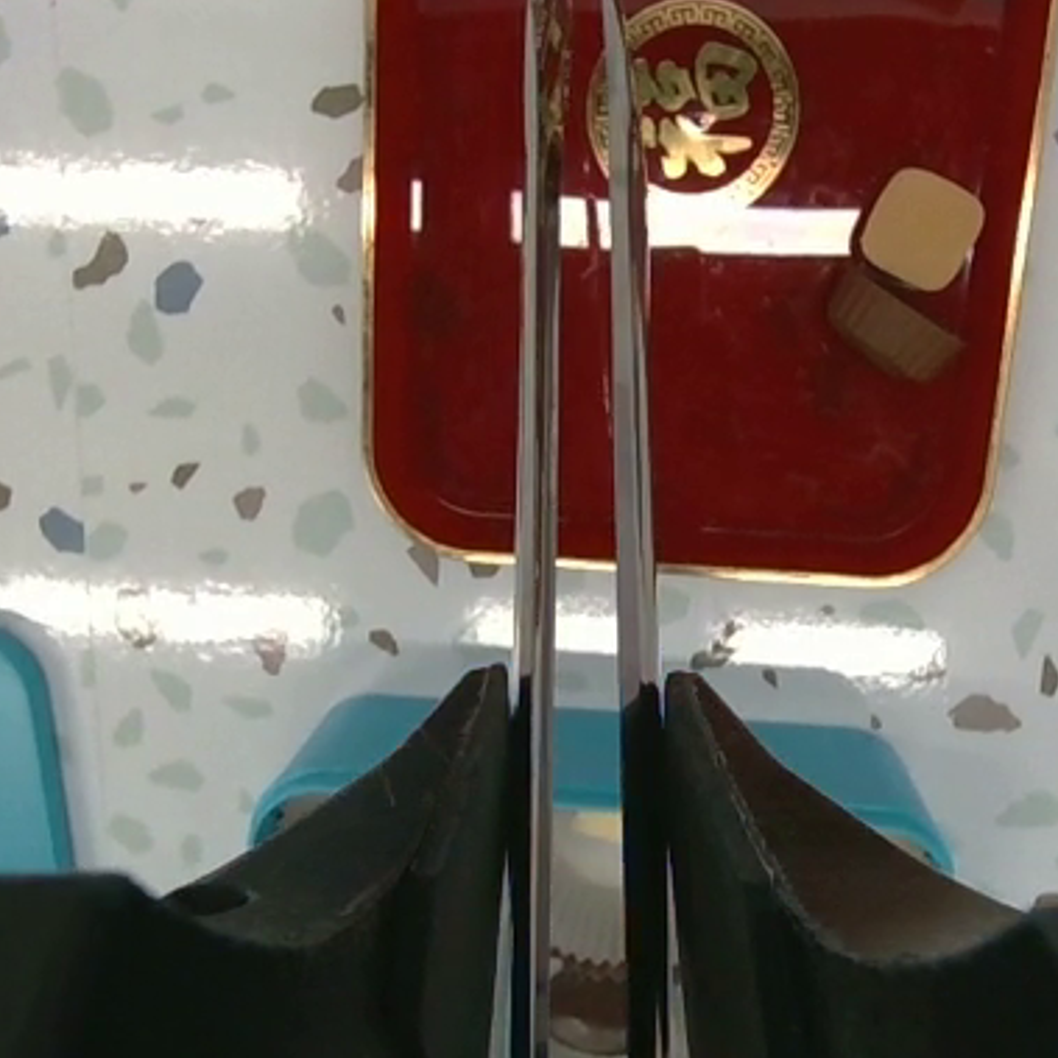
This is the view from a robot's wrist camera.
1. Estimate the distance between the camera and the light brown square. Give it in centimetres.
Somewhere near 28.1 cm.
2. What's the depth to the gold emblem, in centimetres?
It's 28.5 cm away.
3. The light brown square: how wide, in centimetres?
It measures about 2.7 cm.
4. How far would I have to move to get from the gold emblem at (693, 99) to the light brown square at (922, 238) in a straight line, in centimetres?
My estimate is 7.0 cm.
